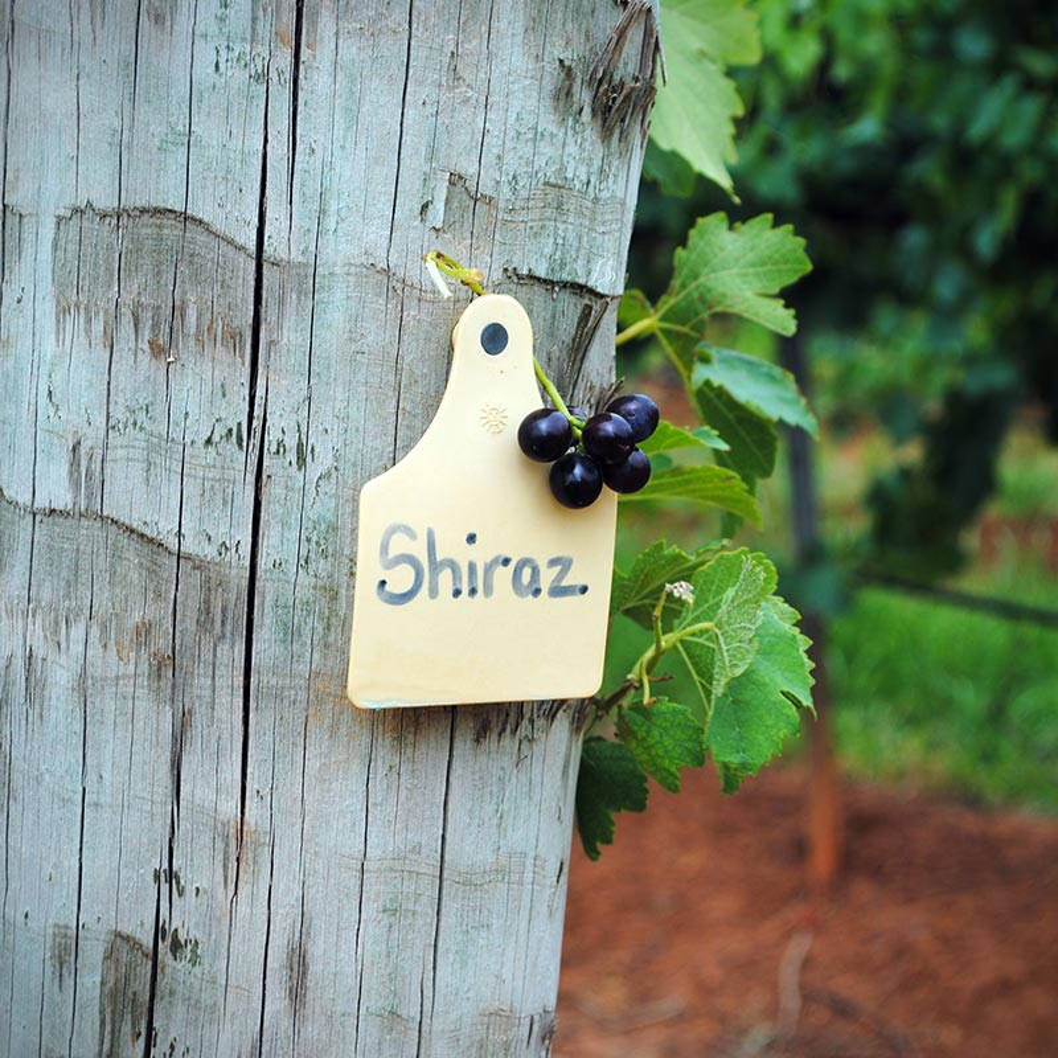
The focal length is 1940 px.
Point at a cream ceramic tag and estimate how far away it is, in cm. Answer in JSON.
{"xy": [480, 549], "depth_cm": 54.3}
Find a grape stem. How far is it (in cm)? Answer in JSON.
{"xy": [479, 288], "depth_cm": 53.7}
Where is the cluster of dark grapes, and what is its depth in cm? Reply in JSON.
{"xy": [593, 448], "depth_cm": 54.4}
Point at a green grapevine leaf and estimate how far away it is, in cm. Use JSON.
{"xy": [762, 698], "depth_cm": 56.7}
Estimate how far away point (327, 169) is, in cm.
52.8
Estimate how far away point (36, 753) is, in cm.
56.8
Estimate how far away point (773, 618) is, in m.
0.575
